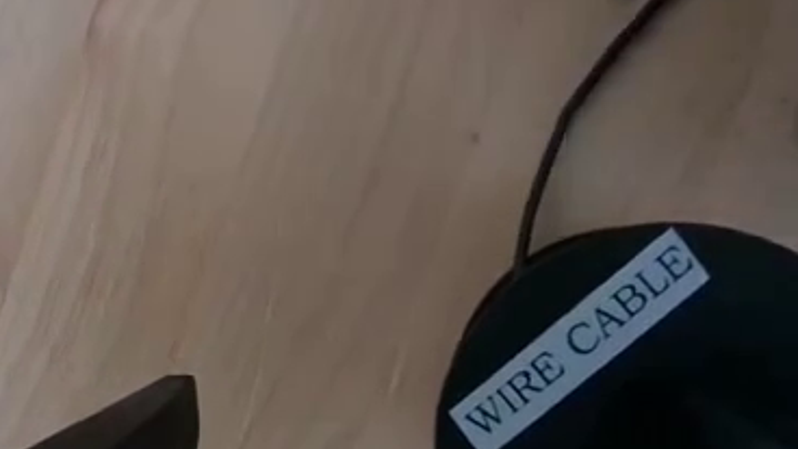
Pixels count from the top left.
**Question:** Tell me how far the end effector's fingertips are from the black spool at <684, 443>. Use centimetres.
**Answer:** 3.7

